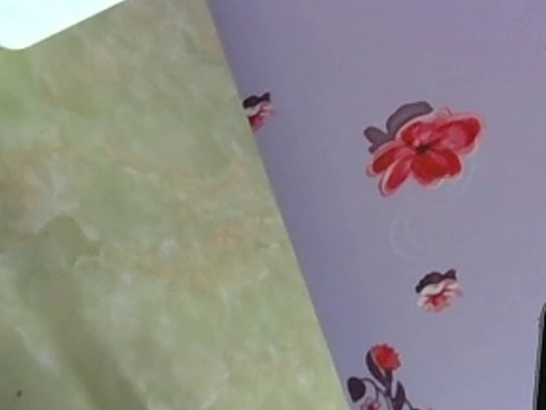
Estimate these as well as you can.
Measured from the camera, the surface at 264,79 is 80.2 cm away.
The camera sees the surface at 353,236 at a depth of 73.3 cm.
Of the surface at 477,12 and the surface at 253,47, the one sitting further away is the surface at 253,47.
From the look of it, the surface at 529,93 is 67.2 cm from the camera.
The image puts the surface at 400,8 at a depth of 74.3 cm.
From the look of it, the surface at 445,59 is 71.4 cm from the camera.
The distance of the surface at 264,79 from the surface at 445,59 is about 19.5 cm.
